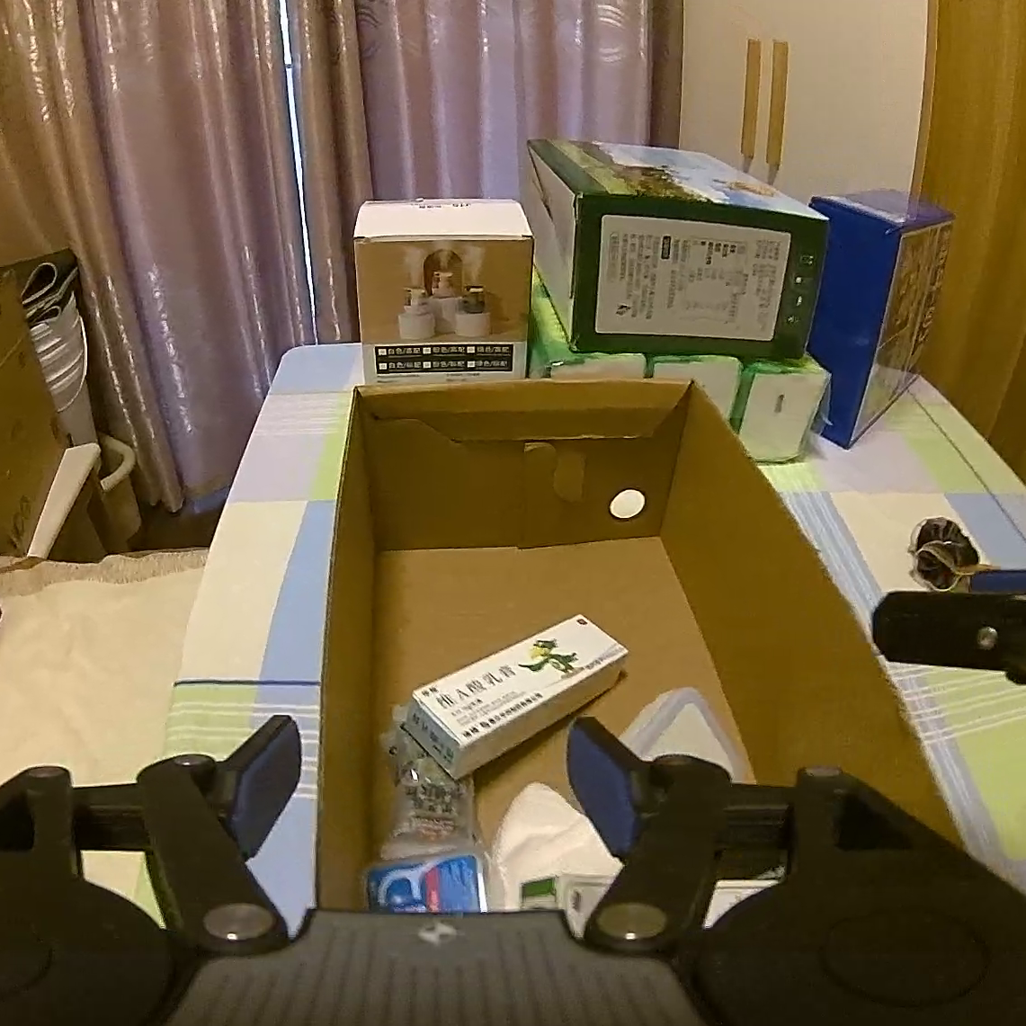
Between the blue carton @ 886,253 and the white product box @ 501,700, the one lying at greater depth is the blue carton.
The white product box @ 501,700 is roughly 4.6 cm across.
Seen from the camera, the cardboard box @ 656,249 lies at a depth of 43.5 cm.
